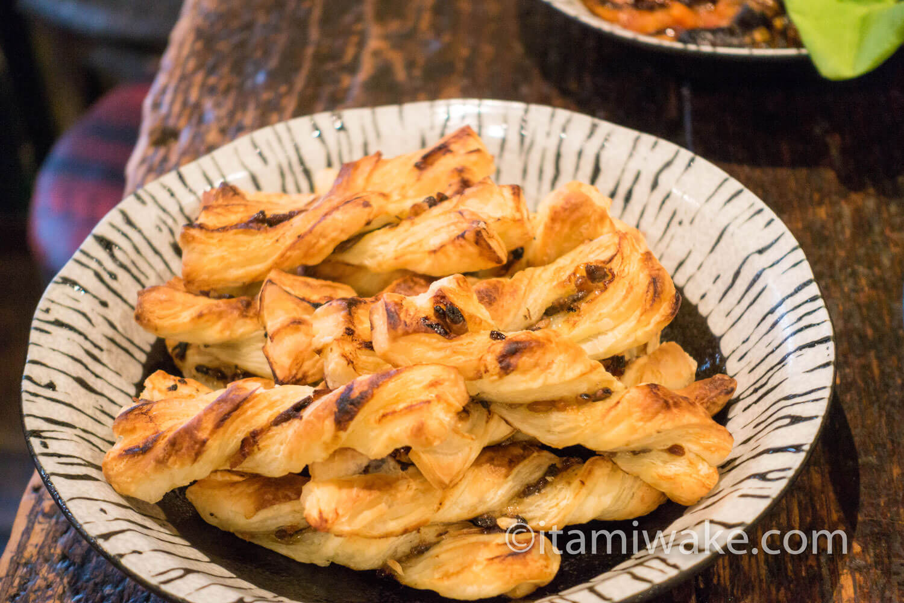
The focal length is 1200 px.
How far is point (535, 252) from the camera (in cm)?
43.0
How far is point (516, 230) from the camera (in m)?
0.419
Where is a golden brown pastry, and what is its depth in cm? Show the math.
Position in the image: (276, 427)
Edge pixels: (106, 456), (466, 397)
Apparent size = √((466 - 106)² + (456 - 397)²) = 365 px
Real size ≈ 11.0 cm
Depth = focal length × real size / apparent size = 1200 × 11.0 / 365 = 36.2 cm
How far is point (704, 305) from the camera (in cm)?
45.7
